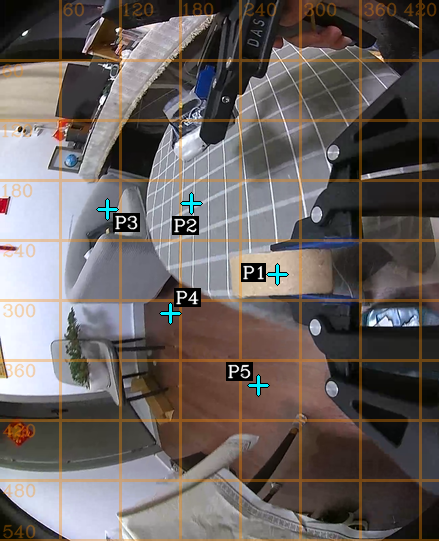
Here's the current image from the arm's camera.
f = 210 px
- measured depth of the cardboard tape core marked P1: 0.09 meters.
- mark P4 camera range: 1.32 meters.
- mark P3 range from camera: 1.18 meters.
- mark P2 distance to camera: 0.29 meters.
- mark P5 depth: 0.79 meters.
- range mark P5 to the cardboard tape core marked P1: 0.86 meters.
